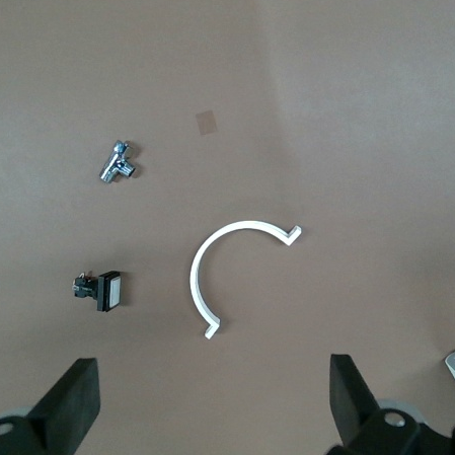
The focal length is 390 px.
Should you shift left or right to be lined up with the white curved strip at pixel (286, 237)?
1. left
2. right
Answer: 2.
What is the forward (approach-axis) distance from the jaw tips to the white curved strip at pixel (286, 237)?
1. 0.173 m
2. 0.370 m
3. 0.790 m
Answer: 2.
